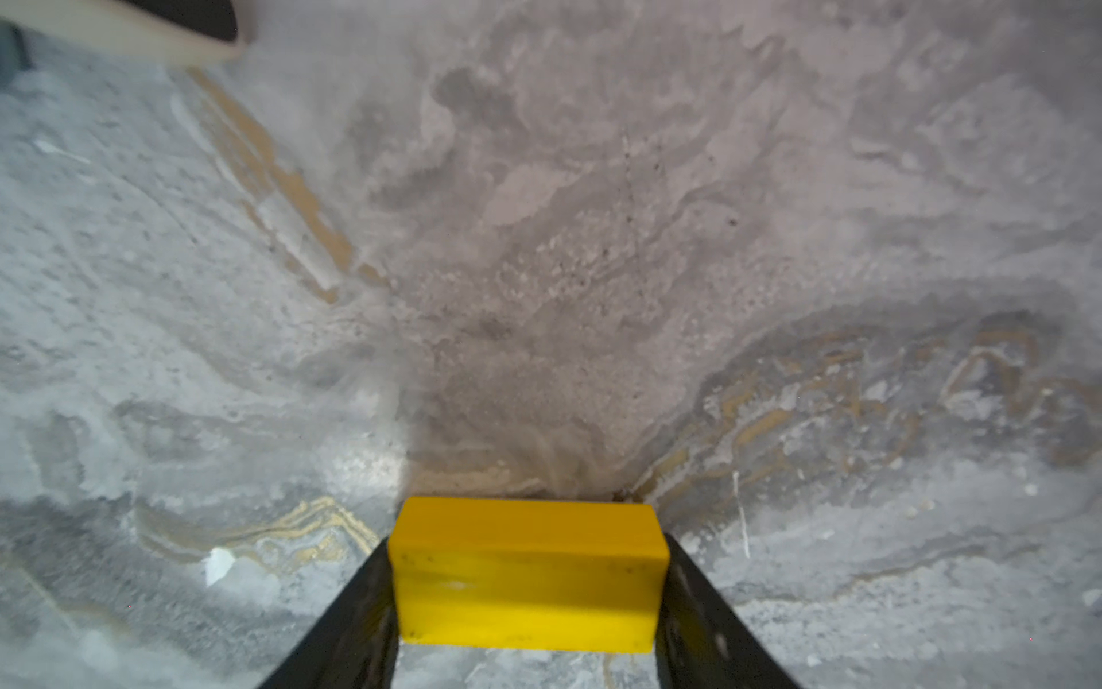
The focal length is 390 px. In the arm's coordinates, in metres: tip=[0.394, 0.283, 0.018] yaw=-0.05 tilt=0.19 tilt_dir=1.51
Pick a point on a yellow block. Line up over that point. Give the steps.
Yellow block: pixel (528, 573)
Going straight down, the gripper lands at: (532, 560)
Offset right in the image ≈ -0.001 m
Offset up in the image ≈ 0.010 m (measured in the arm's xy plane; from this camera angle, the point appears below the landing spot)
Image right, in the arm's axes = (cos(yaw), sin(yaw)) = (cos(-0.05), sin(-0.05)) = (0.999, -0.050)
Image up, in the arm's axes = (-sin(yaw), cos(yaw)) = (0.050, 0.999)
Move = offset right × image right + offset up × image up = -0.001 × (0.999, -0.050) + 0.010 × (0.050, 0.999) = (0.000, 0.010) m
New position = tip + move = (0.394, 0.283) + (0.000, 0.010) = (0.394, 0.293) m
Length of the move = √(0.000² + 0.010²) = 0.010 m
Lined up already (within 0.02 m)? 0.010 < 0.02, so yes
